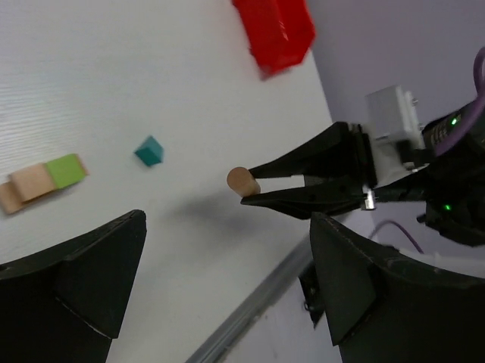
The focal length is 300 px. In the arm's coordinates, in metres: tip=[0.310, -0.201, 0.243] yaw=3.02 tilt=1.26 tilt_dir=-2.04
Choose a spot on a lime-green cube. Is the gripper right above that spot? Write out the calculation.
Lime-green cube: at (66, 169)
Where the gripper would land: (72, 234)
Gap right in the image ≈ -0.028 m
Gap up in the image ≈ 0.054 m
Image right, in the arm's axes = (cos(yaw), sin(yaw)) = (cos(3.02), sin(3.02)) = (-0.993, 0.121)
Image up, in the arm's axes = (-sin(yaw), cos(yaw)) = (-0.121, -0.993)
Move = gap right × image right + gap up × image up = -0.028 × (-0.993, 0.121) + 0.054 × (-0.121, -0.993) = (0.021, -0.057) m
Target = tip + move = (0.310, -0.201) + (0.021, -0.057) = (0.331, -0.258) m
Distance to move = √(0.021² + (-0.057)²) = 0.061 m
Lined up (within 0.02 m)? 0.061 ≥ 0.02, so no
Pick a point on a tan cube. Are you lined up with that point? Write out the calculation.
Tan cube: at (32, 181)
Where the gripper would land: (72, 234)
Gap right in the image ≈ -0.051 m
Gap up in the image ≈ 0.039 m
Image right, in the arm's axes = (cos(yaw), sin(yaw)) = (cos(3.02), sin(3.02)) = (-0.993, 0.121)
Image up, in the arm's axes = (-sin(yaw), cos(yaw)) = (-0.121, -0.993)
Move = gap right × image right + gap up × image up = -0.051 × (-0.993, 0.121) + 0.039 × (-0.121, -0.993) = (0.046, -0.045) m
Target = tip + move = (0.310, -0.201) + (0.046, -0.045) = (0.356, -0.246) m
Distance to move = √(0.046² + (-0.045)²) = 0.064 m
Lined up (within 0.02 m)? 0.064 ≥ 0.02, so no
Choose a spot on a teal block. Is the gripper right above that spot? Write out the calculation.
Teal block: at (150, 150)
Where the gripper would land: (72, 234)
Gap right in the image ≈ 0.063 m
Gap up in the image ≈ 0.099 m
Image right, in the arm's axes = (cos(yaw), sin(yaw)) = (cos(3.02), sin(3.02)) = (-0.993, 0.121)
Image up, in the arm's axes = (-sin(yaw), cos(yaw)) = (-0.121, -0.993)
Move = gap right × image right + gap up × image up = 0.063 × (-0.993, 0.121) + 0.099 × (-0.121, -0.993) = (-0.075, -0.091) m
Target = tip + move = (0.310, -0.201) + (-0.075, -0.091) = (0.235, -0.292) m
Distance to move = √((-0.075)² + (-0.091)²) = 0.118 m
Lined up (within 0.02 m)? 0.118 ≥ 0.02, so no
